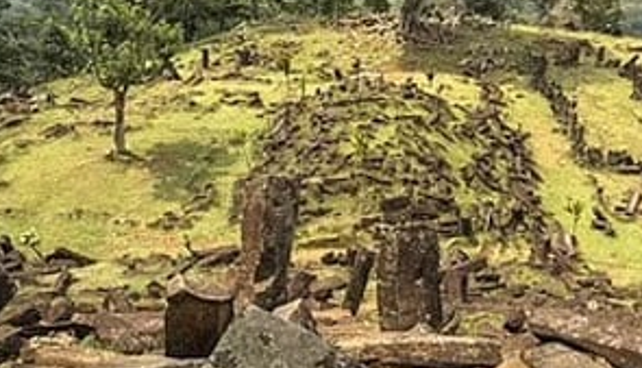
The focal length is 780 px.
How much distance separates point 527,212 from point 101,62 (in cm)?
1171

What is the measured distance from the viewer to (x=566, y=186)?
21224 mm

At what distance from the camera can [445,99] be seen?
2629cm

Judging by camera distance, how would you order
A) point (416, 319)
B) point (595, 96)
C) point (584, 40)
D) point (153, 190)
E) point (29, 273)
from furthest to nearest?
point (584, 40) → point (595, 96) → point (153, 190) → point (29, 273) → point (416, 319)

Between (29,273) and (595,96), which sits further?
(595,96)

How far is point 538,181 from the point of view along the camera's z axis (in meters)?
21.3

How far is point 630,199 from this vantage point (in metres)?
20.4

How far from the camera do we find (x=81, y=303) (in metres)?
11.9

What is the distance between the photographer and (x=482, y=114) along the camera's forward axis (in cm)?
2500

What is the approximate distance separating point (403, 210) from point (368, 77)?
12.0 meters

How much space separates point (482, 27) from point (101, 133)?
23.3 metres

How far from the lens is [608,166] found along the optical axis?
23.1 meters

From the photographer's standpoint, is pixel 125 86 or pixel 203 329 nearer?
pixel 203 329

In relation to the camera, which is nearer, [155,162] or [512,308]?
[512,308]

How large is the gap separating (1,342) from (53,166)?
43.4 ft

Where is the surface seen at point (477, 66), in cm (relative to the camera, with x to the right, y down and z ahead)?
(649, -484, 3160)

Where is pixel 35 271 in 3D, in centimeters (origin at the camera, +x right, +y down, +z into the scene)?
(-525, 163, 1507)

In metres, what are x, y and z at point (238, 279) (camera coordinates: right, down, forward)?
(-0.96, 1.14, 9.40)

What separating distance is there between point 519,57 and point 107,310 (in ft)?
87.1

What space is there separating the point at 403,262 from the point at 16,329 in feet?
14.8

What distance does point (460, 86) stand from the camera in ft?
93.7

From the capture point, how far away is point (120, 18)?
21.5 meters

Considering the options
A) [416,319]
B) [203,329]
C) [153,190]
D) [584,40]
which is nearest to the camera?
[203,329]
